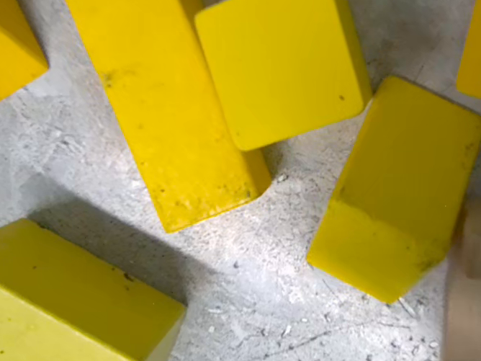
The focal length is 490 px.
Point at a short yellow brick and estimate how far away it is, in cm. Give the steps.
Location: (384, 235)
Endpoints: (361, 290), (443, 98)
Size in pixels = √((443 − 361)² + (290 − 98)²) = 209 px
Actual size ≈ 5.0 cm
Distance = focal length × actual size / size in pixels = 490 × 5.0 / 209 = 11.7 cm
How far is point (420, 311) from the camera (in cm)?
13.9
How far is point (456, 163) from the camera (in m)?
0.117
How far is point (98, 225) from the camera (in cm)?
15.0
